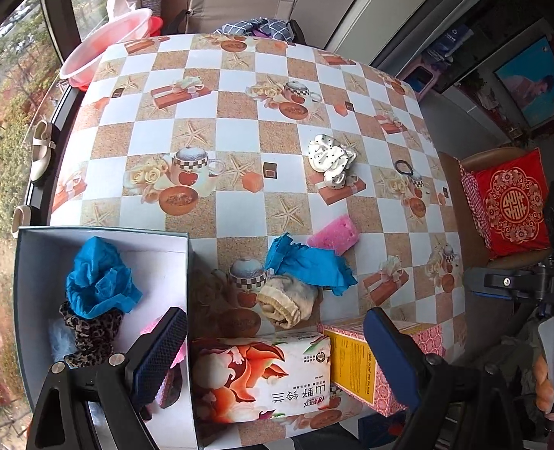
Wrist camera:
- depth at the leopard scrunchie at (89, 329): 17.3 cm.
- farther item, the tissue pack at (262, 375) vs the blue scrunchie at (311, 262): The blue scrunchie.
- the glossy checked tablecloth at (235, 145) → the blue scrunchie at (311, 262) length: 19.8 cm.
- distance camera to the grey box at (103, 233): 17.6 cm.
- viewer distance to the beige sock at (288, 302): 24.5 cm.
